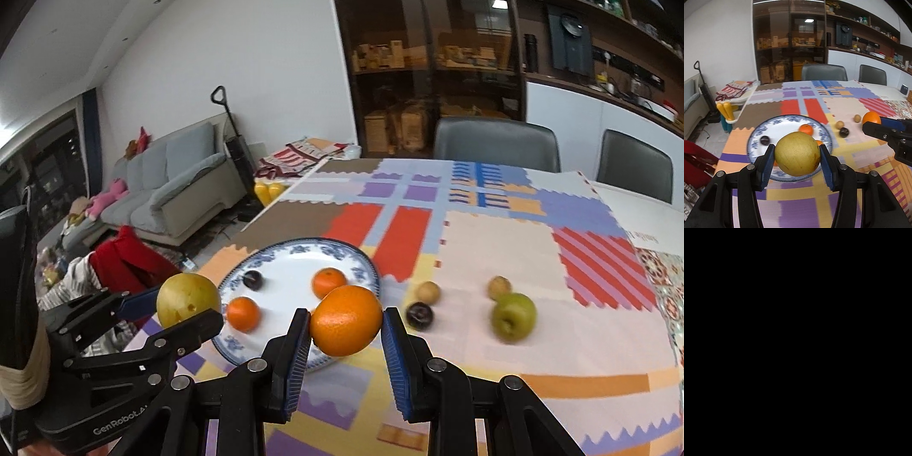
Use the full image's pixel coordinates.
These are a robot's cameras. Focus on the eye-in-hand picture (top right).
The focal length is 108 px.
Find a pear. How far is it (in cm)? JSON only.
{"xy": [797, 154], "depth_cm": 9.3}
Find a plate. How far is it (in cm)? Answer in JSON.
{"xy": [756, 133], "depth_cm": 29.1}
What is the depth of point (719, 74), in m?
1.31
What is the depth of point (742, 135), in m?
0.30
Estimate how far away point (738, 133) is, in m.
0.30
